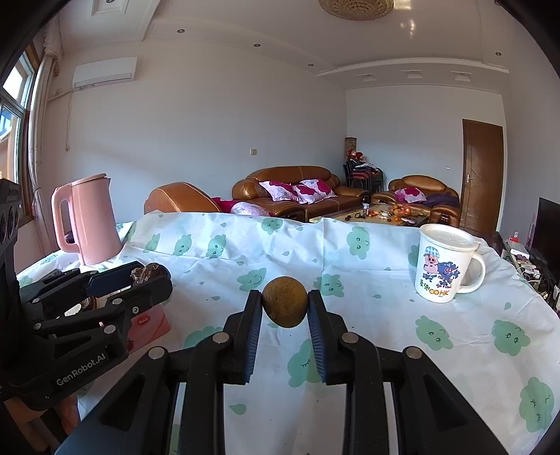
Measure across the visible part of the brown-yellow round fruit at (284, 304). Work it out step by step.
Real size ≈ 2.9 cm
Endpoints: (284, 276), (284, 327)
Apparent size = 327 − 276 = 51 px
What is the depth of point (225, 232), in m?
0.450
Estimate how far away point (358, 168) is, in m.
3.896
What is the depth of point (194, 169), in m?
2.423
